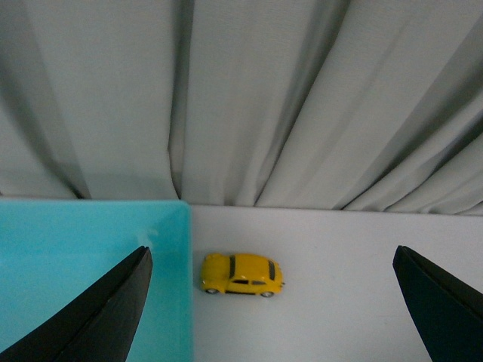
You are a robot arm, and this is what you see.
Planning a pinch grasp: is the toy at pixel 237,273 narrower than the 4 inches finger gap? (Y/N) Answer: Y
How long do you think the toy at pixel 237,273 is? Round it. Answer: Best guess, 4 inches.
